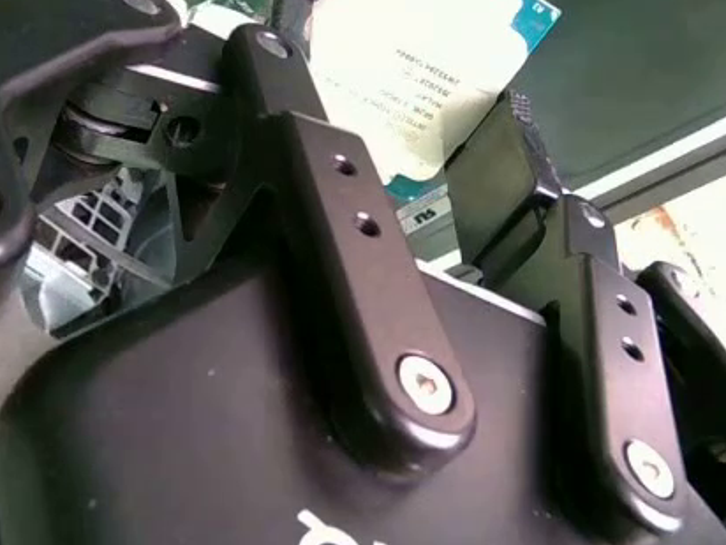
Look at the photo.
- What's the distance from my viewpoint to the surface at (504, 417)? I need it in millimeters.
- The camera is 85 millimeters from the surface at (504, 417).
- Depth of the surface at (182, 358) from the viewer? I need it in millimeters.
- The surface at (182, 358) sits about 69 millimeters away.
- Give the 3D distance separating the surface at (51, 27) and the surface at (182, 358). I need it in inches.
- About 2.1 inches, straight-line.
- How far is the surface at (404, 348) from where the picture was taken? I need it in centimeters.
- Approximately 7.4 centimeters.
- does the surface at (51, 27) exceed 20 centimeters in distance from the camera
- no
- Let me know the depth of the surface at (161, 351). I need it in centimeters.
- Looks like 6.8 centimeters.
